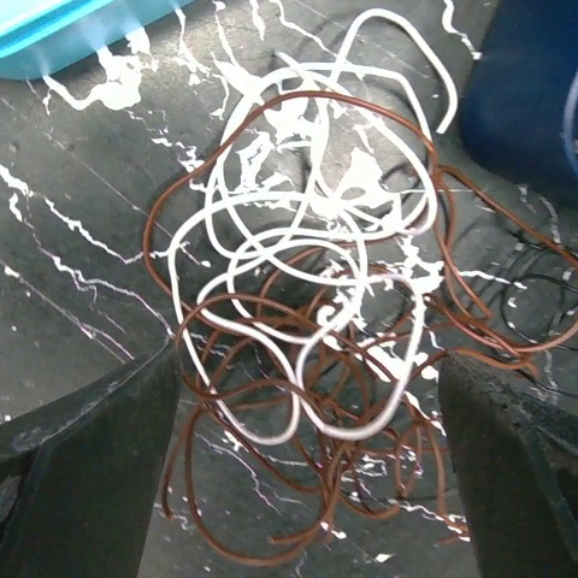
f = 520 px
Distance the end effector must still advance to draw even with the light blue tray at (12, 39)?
Approx. 16 millimetres
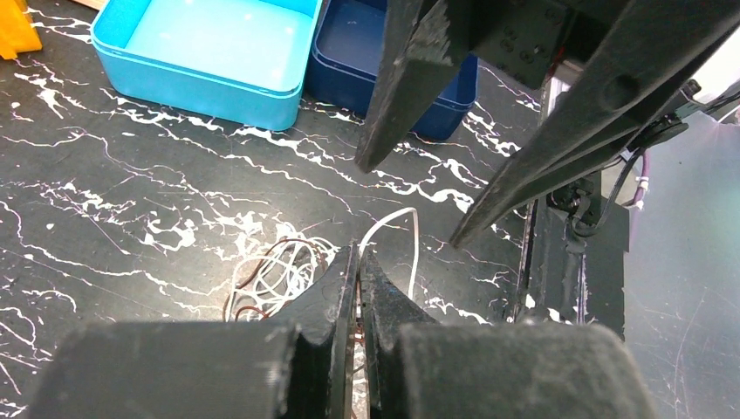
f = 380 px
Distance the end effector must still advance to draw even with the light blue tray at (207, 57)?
Approx. 306 millimetres
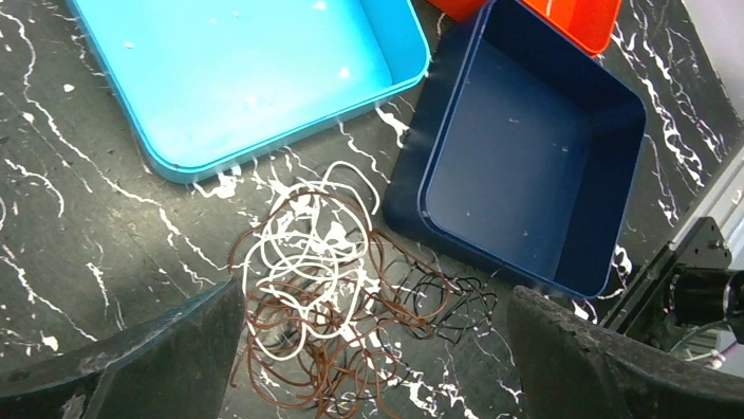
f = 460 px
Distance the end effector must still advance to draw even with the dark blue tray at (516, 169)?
Approx. 218 millimetres
